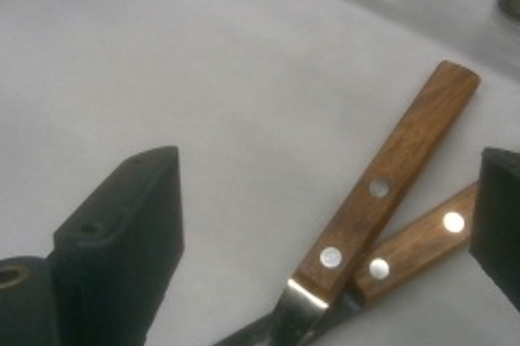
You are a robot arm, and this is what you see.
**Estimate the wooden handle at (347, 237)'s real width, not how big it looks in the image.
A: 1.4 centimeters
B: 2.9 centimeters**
A

